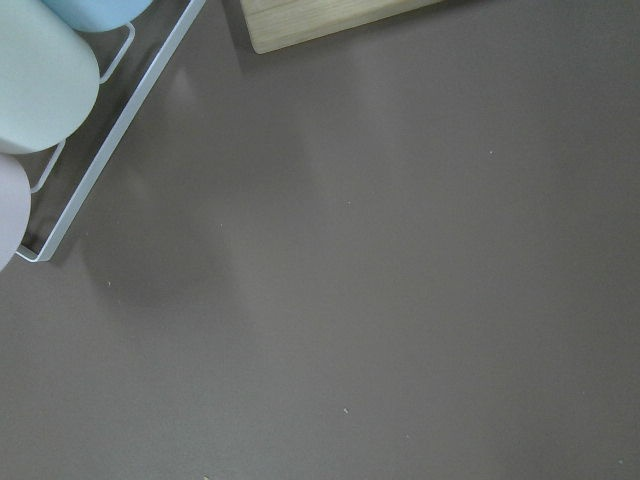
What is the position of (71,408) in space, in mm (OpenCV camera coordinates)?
(-178, 119, 332)

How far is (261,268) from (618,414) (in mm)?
262

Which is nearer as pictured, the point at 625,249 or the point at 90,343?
the point at 625,249

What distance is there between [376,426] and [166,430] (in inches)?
5.82

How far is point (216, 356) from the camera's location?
32.6cm

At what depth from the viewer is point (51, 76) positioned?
8.65 inches

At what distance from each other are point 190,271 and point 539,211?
24.1cm

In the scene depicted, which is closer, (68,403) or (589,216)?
(589,216)

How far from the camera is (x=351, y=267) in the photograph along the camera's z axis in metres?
0.319

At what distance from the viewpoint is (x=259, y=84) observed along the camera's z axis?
318 millimetres

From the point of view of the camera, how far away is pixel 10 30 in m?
0.198

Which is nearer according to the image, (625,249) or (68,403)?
(625,249)

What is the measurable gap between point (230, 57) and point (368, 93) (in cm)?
9.8

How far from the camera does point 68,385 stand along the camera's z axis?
332 mm

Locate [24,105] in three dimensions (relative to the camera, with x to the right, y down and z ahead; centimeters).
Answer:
(-13.7, -6.4, 21.5)

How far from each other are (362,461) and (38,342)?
245 millimetres

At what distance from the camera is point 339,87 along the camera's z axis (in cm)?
31.5

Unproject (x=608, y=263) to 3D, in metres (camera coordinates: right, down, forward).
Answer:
(0.193, 0.014, 0.310)

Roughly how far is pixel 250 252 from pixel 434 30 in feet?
0.638

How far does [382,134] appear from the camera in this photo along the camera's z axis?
12.40 inches

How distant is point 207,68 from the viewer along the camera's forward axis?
320 millimetres
